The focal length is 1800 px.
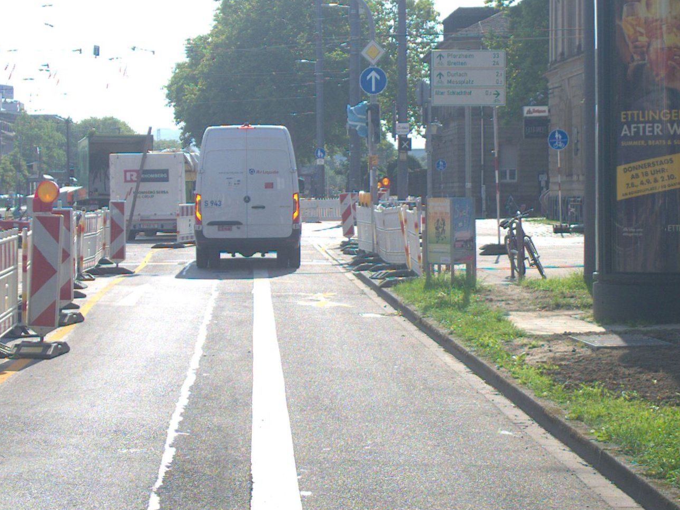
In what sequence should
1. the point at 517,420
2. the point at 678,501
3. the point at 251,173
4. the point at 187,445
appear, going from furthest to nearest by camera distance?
the point at 251,173 → the point at 517,420 → the point at 187,445 → the point at 678,501

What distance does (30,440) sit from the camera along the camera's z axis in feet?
35.3

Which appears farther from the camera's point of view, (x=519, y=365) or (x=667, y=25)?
(x=667, y=25)

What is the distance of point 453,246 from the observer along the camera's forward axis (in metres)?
24.4

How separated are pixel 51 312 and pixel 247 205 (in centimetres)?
1622

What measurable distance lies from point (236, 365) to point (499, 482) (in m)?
6.28

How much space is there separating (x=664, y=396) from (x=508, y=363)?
2.65 m

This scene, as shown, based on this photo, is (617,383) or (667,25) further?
(667,25)

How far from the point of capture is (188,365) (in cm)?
1552

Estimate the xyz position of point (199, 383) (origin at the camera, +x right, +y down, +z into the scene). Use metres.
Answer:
(-1.10, 1.01, 14.15)

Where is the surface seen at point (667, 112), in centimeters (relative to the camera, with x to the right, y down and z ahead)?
(341, -148, 1892)

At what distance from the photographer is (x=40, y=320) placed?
1844 cm

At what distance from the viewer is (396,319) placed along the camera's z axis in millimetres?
21069

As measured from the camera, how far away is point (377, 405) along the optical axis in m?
12.8

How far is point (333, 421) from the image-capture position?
1198 centimetres

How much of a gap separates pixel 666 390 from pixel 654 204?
6.56 m

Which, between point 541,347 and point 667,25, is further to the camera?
point 667,25

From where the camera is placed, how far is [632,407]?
11.7 m

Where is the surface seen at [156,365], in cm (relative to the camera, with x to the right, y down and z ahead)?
(-161, 97, 1577)

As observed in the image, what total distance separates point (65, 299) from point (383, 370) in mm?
3191

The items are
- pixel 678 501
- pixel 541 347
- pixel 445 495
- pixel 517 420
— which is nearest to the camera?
pixel 678 501

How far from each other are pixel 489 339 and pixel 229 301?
7420 mm

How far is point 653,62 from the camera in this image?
62.3ft
